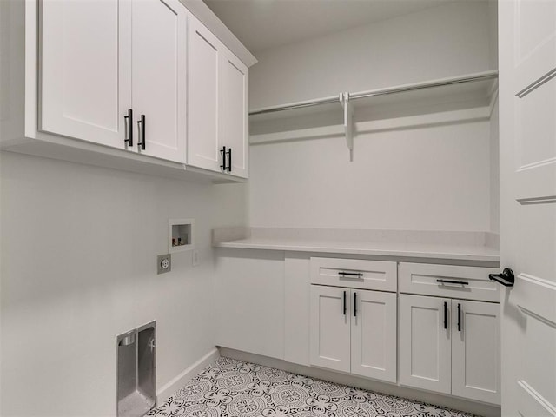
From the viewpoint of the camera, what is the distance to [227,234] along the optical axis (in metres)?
2.52

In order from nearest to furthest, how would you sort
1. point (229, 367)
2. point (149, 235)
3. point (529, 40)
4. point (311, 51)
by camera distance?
point (529, 40), point (149, 235), point (229, 367), point (311, 51)

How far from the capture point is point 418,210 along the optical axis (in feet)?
7.50

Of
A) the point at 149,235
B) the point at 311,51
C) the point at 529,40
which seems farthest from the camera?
the point at 311,51

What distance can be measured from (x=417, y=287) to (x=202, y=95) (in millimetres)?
1717

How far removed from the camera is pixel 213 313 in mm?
2336

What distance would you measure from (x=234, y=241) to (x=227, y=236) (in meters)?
0.07

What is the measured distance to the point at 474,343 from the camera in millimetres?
1642

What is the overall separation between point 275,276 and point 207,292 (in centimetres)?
57

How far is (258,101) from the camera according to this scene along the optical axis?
2896mm

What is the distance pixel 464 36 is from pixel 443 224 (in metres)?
1.40

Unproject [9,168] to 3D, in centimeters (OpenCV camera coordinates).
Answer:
(-102, -15, 111)

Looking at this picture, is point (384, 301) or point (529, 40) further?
point (384, 301)

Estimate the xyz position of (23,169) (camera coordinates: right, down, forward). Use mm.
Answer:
(-1008, -153, 1162)

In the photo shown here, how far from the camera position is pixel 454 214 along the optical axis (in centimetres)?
218

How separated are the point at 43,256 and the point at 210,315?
1.34 m

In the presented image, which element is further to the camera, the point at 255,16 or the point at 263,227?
the point at 263,227

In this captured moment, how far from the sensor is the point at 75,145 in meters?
1.06

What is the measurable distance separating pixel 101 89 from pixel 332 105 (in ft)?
5.69

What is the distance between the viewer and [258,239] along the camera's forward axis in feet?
8.71

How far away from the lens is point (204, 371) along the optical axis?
7.09ft

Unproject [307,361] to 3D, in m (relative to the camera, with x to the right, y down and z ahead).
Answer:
(0.21, 1.06, 2.03)

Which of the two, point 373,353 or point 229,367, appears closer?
point 373,353
